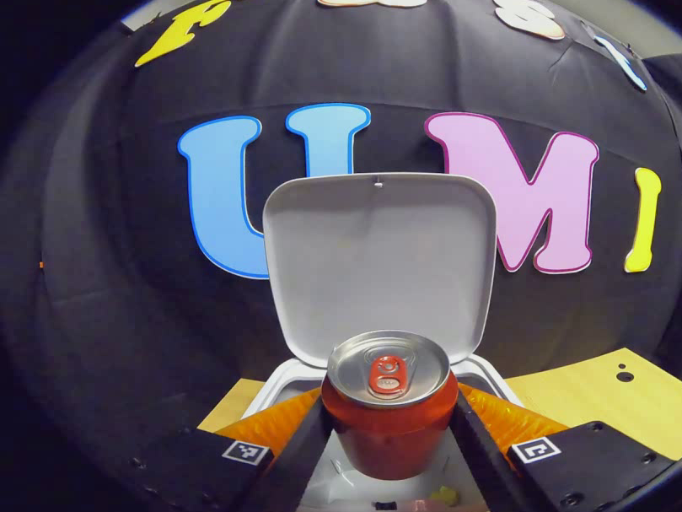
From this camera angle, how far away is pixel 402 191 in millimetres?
197

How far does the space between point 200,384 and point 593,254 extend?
1.013 metres

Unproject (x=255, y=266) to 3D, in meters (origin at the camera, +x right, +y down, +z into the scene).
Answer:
(-0.149, 0.020, 0.449)

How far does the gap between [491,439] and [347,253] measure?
180 millimetres

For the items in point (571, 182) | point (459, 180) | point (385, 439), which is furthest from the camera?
point (571, 182)

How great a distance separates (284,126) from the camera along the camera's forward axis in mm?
379

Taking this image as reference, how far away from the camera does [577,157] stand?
31.8 cm

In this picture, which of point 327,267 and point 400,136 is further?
point 400,136

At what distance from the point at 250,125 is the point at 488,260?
1.350 ft

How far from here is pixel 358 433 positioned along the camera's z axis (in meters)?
0.093

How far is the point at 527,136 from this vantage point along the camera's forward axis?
1.091 feet

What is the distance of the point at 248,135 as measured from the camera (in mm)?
382

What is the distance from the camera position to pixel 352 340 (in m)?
0.121

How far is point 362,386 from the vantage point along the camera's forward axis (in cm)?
9.8

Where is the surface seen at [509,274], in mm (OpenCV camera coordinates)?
(295, 37, 406)

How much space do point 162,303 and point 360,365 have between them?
1.943ft

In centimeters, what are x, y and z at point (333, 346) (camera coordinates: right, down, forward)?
(-1.0, 9.9, 24.9)

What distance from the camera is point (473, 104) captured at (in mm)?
334

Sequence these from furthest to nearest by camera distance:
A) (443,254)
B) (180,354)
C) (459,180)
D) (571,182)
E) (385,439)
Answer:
(180,354) > (571,182) > (443,254) > (459,180) > (385,439)

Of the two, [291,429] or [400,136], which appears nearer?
[291,429]

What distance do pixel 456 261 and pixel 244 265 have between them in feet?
1.173

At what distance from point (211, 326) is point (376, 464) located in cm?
51.0

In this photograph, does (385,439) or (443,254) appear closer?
(385,439)
